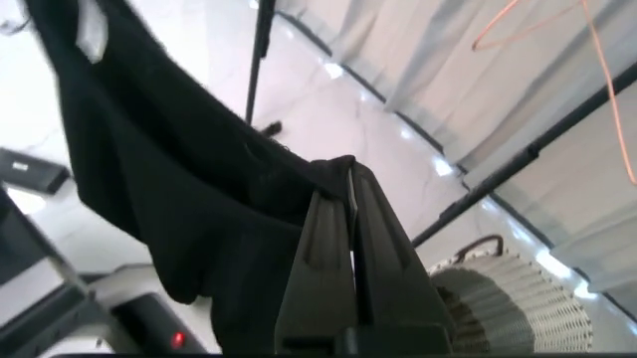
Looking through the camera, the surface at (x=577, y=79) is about 1.059 m away.
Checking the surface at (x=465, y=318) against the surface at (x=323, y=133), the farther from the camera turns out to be the surface at (x=323, y=133).
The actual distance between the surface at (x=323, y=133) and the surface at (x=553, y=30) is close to 0.942 m.
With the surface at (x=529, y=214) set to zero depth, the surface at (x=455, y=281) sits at -0.470 m.
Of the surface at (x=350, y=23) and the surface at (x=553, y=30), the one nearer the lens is the surface at (x=553, y=30).
